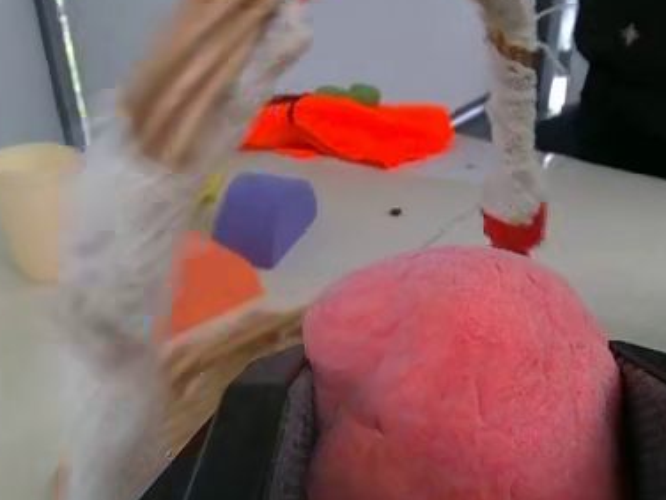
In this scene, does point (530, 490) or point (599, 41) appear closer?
point (530, 490)

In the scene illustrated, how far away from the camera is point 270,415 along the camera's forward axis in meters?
0.08

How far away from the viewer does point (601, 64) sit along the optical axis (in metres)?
0.82

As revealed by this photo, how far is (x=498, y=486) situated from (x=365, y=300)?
31 millimetres

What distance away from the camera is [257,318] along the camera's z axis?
283 millimetres

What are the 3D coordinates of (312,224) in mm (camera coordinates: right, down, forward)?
(-16, -21, 606)

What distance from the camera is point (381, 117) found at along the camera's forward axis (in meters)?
0.78

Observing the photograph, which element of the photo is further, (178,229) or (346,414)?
(178,229)

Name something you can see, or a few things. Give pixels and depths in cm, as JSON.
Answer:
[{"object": "fruit", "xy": [459, 467], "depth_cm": 7.4}]

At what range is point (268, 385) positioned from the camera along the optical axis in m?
0.08

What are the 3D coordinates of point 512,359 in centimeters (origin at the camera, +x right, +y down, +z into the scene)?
(2.1, 1.3, 8.0)

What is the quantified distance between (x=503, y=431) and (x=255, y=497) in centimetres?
2.9

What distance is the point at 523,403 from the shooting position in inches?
3.05

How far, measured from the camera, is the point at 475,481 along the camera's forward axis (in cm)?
7.4

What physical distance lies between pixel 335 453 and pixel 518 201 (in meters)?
0.16

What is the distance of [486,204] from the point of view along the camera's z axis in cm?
23.6

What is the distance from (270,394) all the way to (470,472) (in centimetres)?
2.4

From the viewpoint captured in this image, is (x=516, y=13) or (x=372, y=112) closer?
(x=516, y=13)
